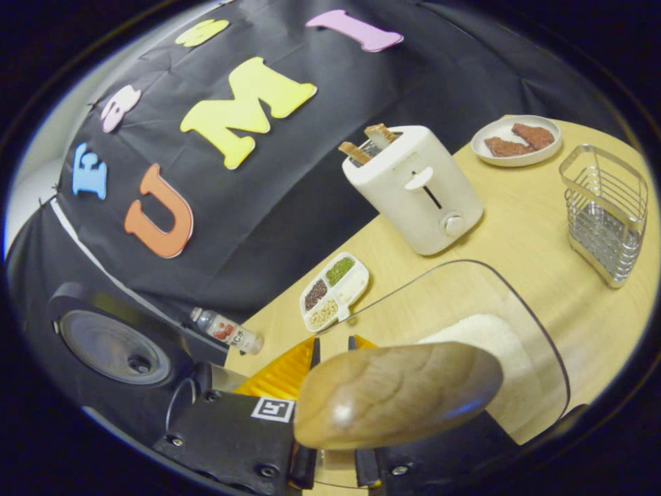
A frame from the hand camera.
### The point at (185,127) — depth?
Roughly 18.4 in

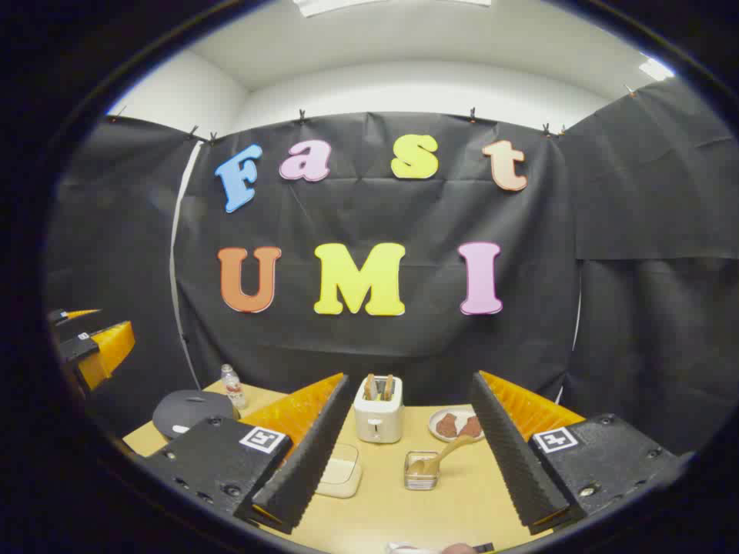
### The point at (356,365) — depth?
Roughly 35.6 in

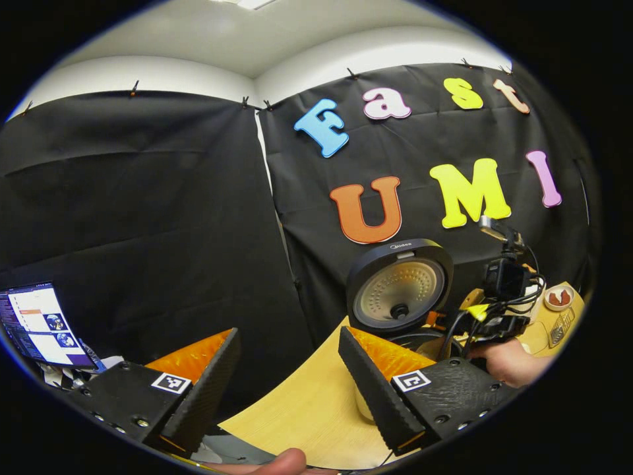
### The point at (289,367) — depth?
Roughly 35.1 in

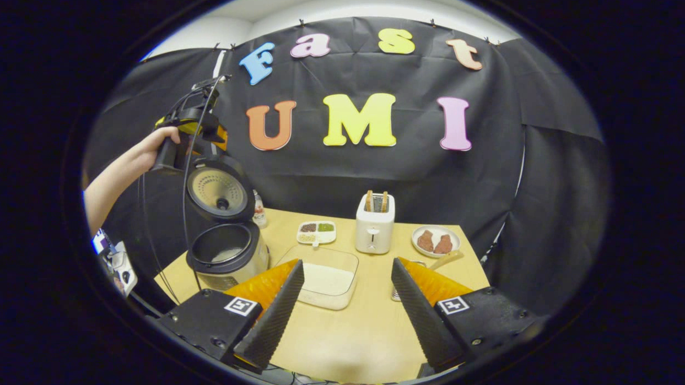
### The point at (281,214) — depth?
Roughly 34.0 in

